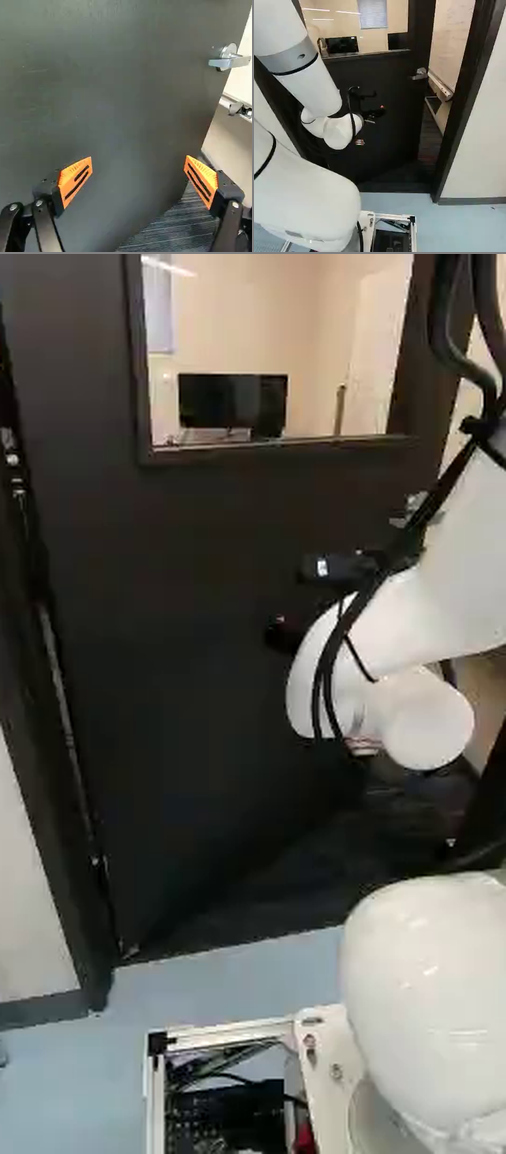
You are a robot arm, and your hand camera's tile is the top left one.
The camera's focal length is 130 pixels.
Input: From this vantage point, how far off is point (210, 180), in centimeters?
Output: 11.7 cm
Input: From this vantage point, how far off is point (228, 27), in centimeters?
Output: 32.2 cm
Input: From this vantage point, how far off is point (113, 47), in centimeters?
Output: 23.4 cm
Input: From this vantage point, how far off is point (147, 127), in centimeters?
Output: 37.1 cm
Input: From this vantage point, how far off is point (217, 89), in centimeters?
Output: 43.7 cm
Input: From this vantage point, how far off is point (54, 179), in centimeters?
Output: 13.1 cm
